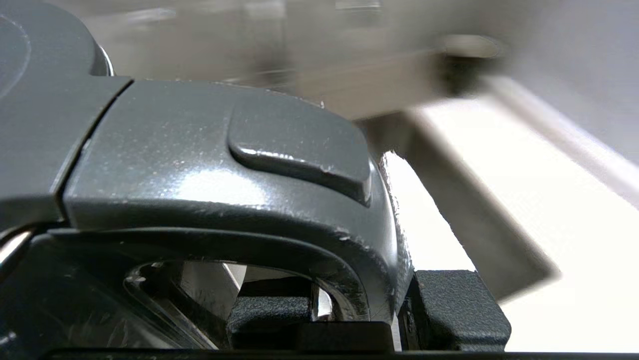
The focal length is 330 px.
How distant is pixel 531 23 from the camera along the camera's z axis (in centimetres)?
48.3

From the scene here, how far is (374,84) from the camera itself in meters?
0.670

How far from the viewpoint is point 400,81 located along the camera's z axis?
0.670 metres

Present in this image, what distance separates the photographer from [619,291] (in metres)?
0.422

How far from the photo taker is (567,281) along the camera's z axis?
0.434 metres

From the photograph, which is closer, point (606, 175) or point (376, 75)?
point (606, 175)

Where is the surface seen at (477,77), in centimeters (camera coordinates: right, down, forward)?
(29.8, -19.9, 61.3)

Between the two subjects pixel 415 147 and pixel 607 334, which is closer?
pixel 607 334

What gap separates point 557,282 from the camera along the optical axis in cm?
43.4

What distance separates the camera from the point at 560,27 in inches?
17.74

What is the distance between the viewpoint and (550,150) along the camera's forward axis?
52.9 centimetres

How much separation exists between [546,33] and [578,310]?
1.259 ft

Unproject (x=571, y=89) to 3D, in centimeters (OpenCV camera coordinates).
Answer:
(36.5, -13.5, 46.7)

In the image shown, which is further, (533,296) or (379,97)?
(379,97)

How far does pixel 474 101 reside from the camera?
63.2 cm

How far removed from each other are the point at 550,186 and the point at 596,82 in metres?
0.172

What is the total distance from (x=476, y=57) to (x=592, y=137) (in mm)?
236

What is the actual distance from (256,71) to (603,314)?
0.610 m

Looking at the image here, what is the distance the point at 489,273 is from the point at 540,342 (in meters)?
0.100

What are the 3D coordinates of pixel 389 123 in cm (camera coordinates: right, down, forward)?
(14.0, -12.1, 66.0)

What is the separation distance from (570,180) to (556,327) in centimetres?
24.2
